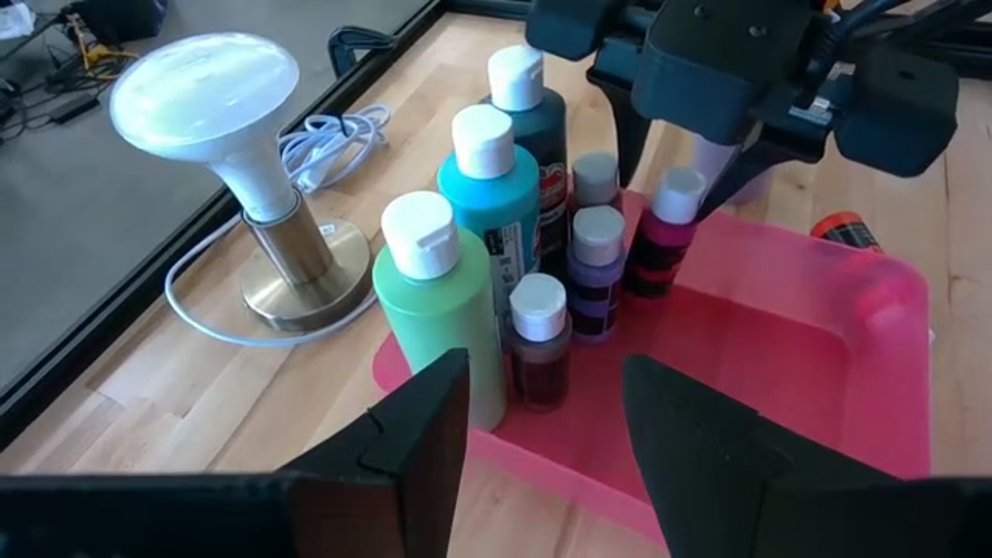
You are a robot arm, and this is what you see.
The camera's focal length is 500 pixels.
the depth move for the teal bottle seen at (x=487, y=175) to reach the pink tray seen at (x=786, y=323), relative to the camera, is farther
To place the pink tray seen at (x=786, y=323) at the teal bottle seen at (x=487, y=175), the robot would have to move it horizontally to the left in the image.
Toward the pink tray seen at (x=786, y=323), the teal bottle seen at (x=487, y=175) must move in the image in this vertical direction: down.
